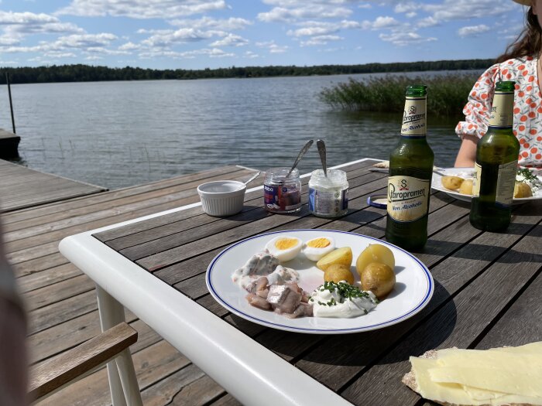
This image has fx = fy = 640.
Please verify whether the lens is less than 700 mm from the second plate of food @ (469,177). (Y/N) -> N
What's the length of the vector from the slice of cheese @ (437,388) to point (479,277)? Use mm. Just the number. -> 243
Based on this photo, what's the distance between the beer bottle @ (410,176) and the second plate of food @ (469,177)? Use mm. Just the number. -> 384
